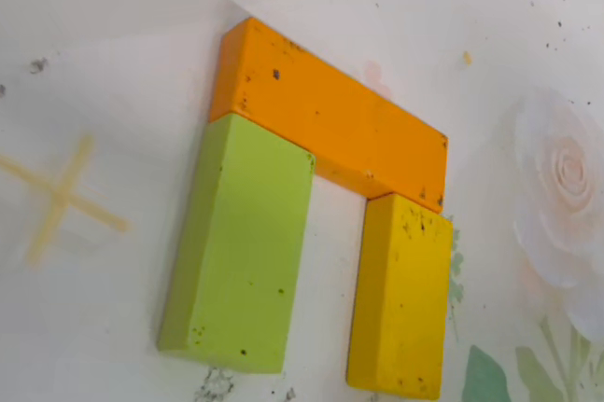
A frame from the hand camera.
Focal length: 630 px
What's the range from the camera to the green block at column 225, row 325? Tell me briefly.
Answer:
Looks like 6.2 in.
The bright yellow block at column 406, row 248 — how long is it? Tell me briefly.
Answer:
Looks like 2.3 in.
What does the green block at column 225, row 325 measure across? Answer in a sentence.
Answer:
I'd put it at 1.2 in.
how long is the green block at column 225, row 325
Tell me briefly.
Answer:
Roughly 2.4 in at its longest.
